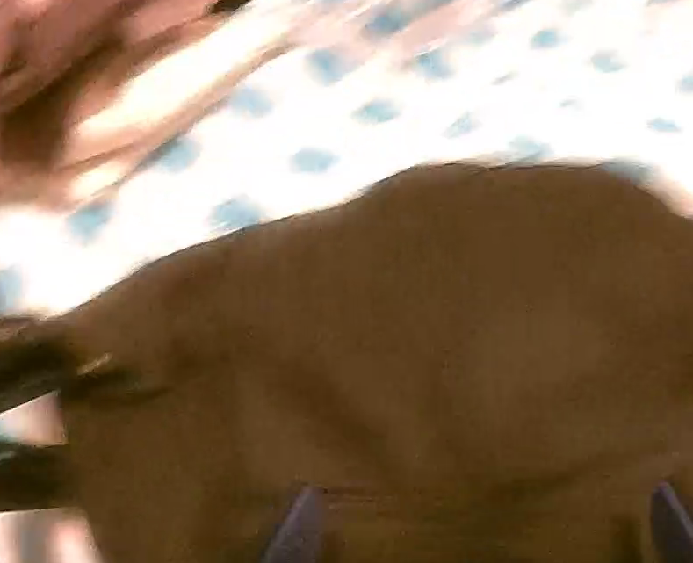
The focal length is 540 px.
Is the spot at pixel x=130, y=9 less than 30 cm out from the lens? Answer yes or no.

no

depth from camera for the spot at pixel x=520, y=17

70.3 cm

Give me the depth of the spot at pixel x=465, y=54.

68.6 cm

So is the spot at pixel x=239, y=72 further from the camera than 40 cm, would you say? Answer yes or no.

yes

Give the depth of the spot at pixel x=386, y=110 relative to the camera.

62.8 cm

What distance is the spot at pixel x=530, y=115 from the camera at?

57.5 cm

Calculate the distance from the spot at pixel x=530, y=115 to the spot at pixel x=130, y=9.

44.9 cm

